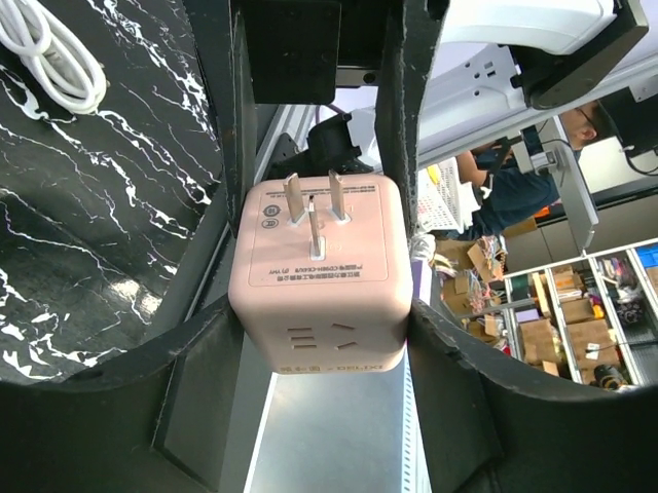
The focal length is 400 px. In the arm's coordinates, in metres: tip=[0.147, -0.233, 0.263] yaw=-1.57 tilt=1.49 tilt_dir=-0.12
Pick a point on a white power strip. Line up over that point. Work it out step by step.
White power strip: pixel (63, 66)
Spot straight below the gripper: (27, 389)
Error right in the picture ~ -0.079 m, ignoring height (the point only appears right of the landing spot because of the viewpoint)
Error up in the picture ~ 0.244 m
Picture right, in the arm's axes = (cos(yaw), sin(yaw)) = (cos(-1.57), sin(-1.57)) = (0.001, -1.000)
Picture up, in the arm's axes = (-sin(yaw), cos(yaw)) = (1.000, 0.001)
Move = error right * picture right + error up * picture up = -0.079 * (0.001, -1.000) + 0.244 * (1.000, 0.001) = (0.244, 0.079) m
Target = tip + move = (0.147, -0.233) + (0.244, 0.079) = (0.391, -0.154) m
Length of the move = sqrt(0.244**2 + 0.079**2) = 0.256 m
Lined up before the move (within 0.02 m)? 0.256 >= 0.02, so no
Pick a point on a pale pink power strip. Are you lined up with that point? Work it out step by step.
Pale pink power strip: pixel (321, 288)
Spot straight below the gripper: (27, 389)
Error right in the picture ~ -0.026 m, ignoring height (the point only appears right of the landing spot because of the viewpoint)
Error up in the picture ~ -0.010 m, ignoring height (the point only appears above the landing spot because of the viewpoint)
Picture right, in the arm's axes = (cos(yaw), sin(yaw)) = (cos(-1.57), sin(-1.57)) = (0.001, -1.000)
Picture up, in the arm's axes = (-sin(yaw), cos(yaw)) = (1.000, 0.001)
Move = error right * picture right + error up * picture up = -0.026 * (0.001, -1.000) + (-0.010) * (1.000, 0.001) = (-0.010, 0.026) m
Target = tip + move = (0.147, -0.233) + (-0.010, 0.026) = (0.137, -0.207) m
Length of the move = sqrt((-0.010)**2 + 0.026**2) = 0.028 m
Lined up (within 0.02 m)? 0.028 >= 0.02, so no
